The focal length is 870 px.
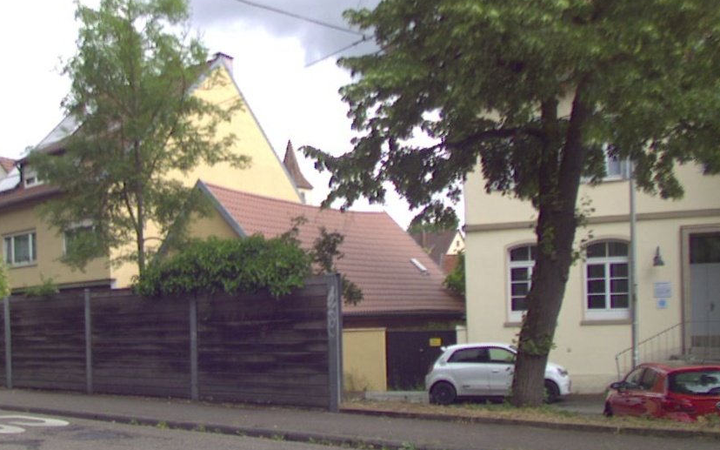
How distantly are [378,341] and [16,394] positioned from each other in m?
12.0

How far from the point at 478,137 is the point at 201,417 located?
21.9 ft

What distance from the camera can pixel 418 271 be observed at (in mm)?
37628

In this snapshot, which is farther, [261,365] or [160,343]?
[160,343]

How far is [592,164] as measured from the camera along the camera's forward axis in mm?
15886

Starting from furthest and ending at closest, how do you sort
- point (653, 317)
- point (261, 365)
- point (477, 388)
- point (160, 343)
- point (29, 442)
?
point (653, 317) > point (477, 388) > point (160, 343) > point (261, 365) > point (29, 442)

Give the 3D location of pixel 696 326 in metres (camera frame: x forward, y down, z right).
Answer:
(25.58, 2.77, 8.88)

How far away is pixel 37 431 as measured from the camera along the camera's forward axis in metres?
12.3

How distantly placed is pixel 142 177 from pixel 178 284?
3226 millimetres

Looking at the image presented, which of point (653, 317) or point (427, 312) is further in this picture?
point (427, 312)

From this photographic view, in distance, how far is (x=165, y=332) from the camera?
50.8 ft

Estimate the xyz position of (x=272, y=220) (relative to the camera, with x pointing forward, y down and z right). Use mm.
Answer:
(31083, -172, -3127)

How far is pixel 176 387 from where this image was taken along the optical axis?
15.2 metres

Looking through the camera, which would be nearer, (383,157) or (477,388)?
(383,157)

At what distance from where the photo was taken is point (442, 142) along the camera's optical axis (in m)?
17.4

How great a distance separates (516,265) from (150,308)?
43.0ft

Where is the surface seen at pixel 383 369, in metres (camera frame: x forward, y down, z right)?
(26.33, 4.18, 0.68)

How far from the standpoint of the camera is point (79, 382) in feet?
55.0

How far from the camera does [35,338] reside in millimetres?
17819

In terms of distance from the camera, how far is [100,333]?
16523 mm

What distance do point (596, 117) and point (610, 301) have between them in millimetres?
19339

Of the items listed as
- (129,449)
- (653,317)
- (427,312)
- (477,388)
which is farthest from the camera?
(427,312)

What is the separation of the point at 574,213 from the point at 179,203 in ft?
25.6
